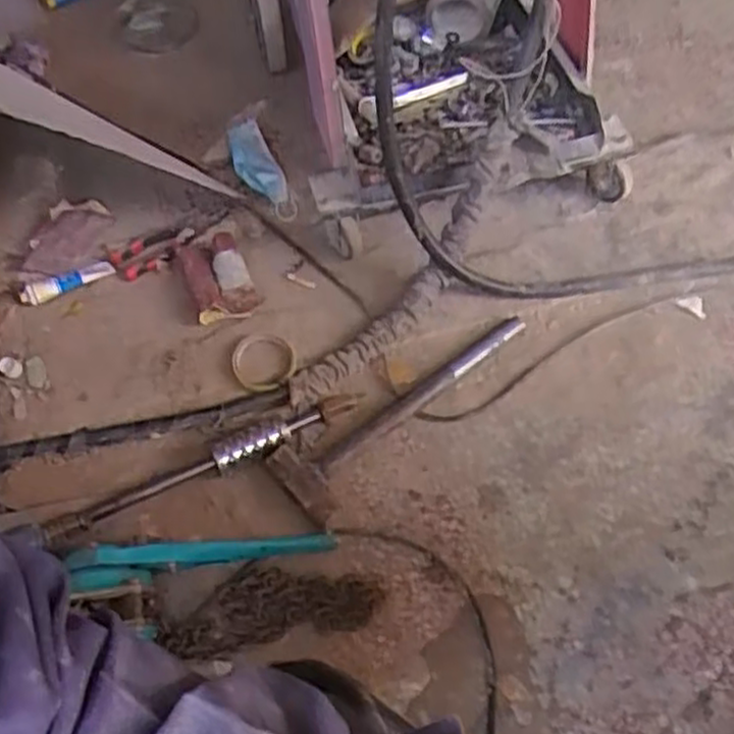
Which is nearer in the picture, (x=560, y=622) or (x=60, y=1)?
(x=560, y=622)

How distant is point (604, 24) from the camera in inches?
57.03

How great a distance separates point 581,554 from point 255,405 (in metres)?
0.446

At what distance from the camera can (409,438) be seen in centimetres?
103.0

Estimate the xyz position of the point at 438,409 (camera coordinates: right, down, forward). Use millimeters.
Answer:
(93, 56, 1044)

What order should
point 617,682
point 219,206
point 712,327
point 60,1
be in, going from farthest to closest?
point 60,1 → point 219,206 → point 712,327 → point 617,682

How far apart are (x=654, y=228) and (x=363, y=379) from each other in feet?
1.605

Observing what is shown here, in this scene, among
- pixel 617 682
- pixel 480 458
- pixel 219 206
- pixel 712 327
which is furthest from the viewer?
pixel 219 206

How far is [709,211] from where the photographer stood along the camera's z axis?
1.220 meters

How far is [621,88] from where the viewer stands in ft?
4.570

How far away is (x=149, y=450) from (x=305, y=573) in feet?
0.889

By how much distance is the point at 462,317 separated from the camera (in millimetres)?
1118

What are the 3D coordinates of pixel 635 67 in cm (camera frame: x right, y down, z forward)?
(45.1, -50.3, 141.7)

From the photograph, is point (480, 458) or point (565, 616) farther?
point (480, 458)

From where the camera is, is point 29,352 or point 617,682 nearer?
point 617,682

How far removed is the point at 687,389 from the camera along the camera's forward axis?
42.12 inches

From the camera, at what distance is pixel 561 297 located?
1.130 m

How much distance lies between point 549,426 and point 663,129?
0.532m

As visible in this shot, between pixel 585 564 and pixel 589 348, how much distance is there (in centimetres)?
30.7

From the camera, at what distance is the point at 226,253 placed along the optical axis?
1.148 metres

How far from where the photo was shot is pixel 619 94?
138.8 centimetres

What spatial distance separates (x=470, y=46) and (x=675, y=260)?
45.6 centimetres

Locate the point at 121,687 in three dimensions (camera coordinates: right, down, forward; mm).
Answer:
(-84, 110, 258)
